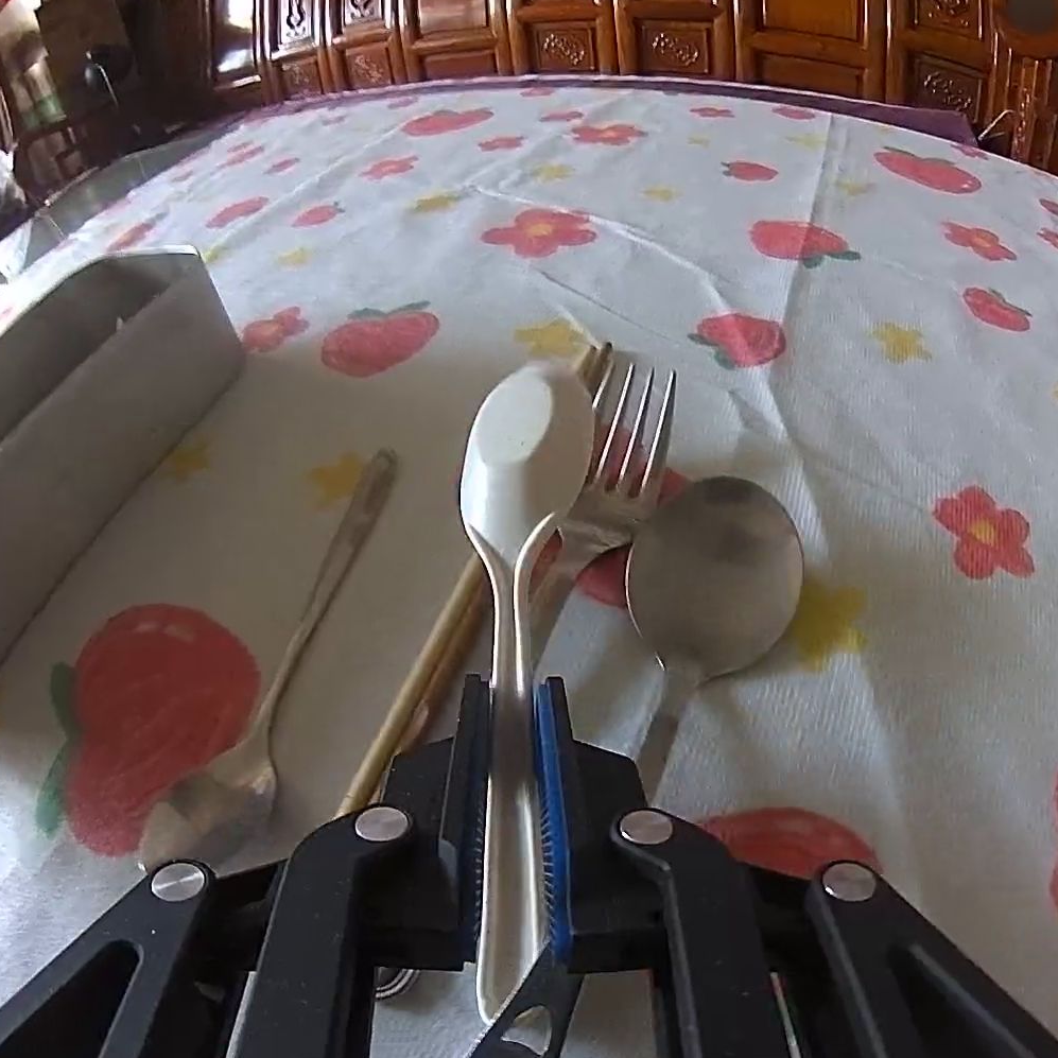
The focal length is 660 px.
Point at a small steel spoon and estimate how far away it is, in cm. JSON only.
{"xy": [718, 556], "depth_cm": 15.7}
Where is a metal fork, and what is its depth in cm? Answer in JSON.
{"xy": [612, 504], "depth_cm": 18.0}
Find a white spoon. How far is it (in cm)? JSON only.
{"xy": [530, 441], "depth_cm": 14.3}
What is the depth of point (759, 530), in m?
0.156
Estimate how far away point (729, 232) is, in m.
0.279
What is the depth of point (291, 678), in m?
0.163
